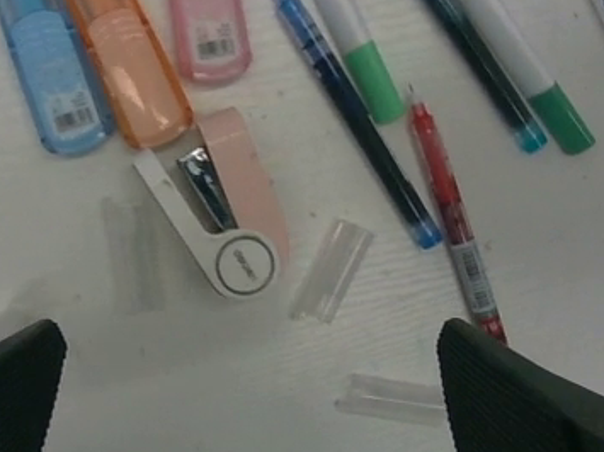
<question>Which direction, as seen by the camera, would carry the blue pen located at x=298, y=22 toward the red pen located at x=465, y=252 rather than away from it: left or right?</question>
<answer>right</answer>
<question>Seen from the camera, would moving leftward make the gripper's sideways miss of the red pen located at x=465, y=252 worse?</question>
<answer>yes</answer>
